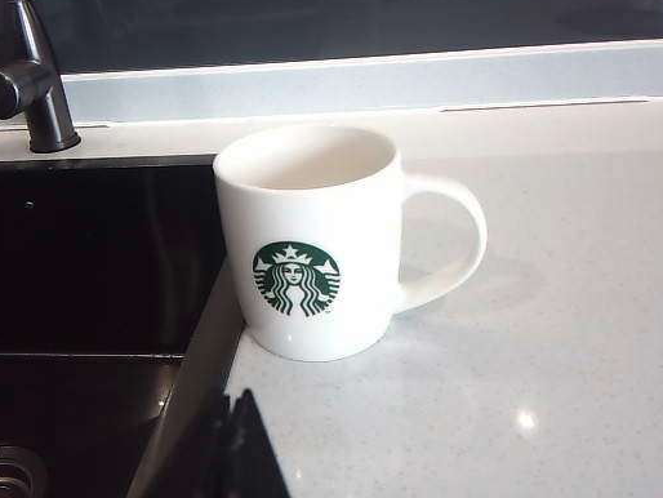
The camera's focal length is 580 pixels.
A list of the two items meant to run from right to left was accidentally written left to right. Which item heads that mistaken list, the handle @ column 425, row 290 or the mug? The mug
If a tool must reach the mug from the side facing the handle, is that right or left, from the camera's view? Right
